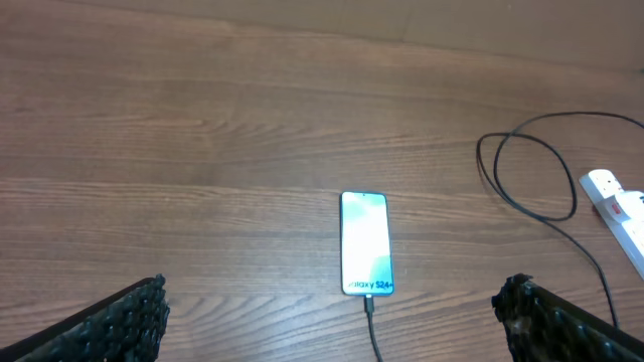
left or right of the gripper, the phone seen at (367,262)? right
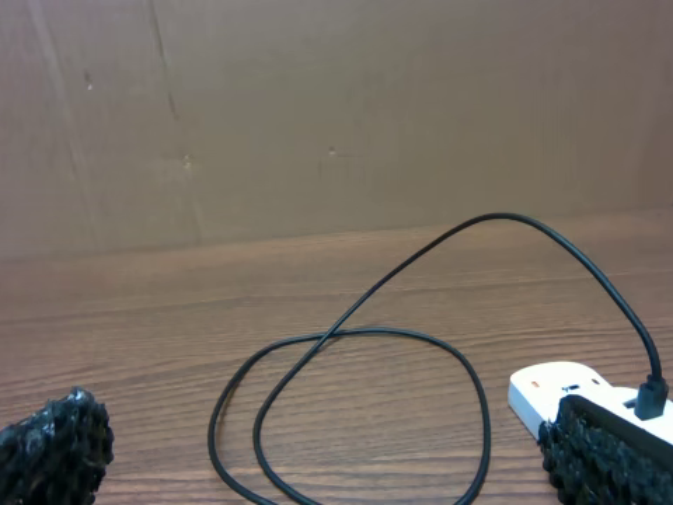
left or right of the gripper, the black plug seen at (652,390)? right
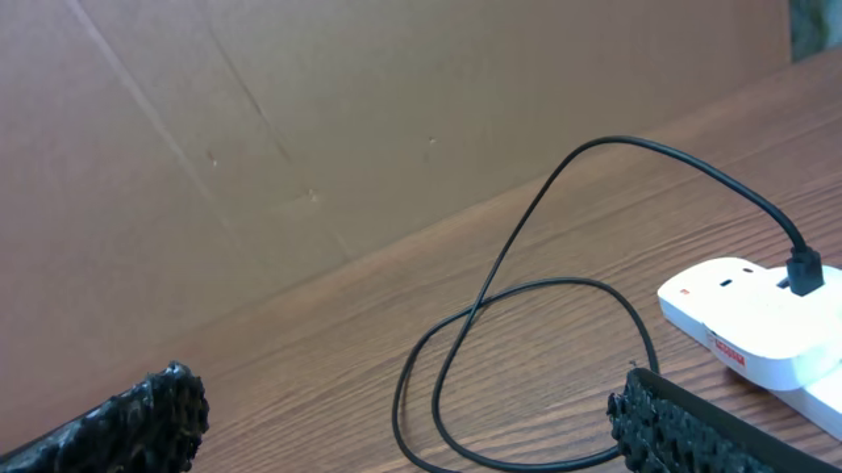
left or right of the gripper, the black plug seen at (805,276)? right
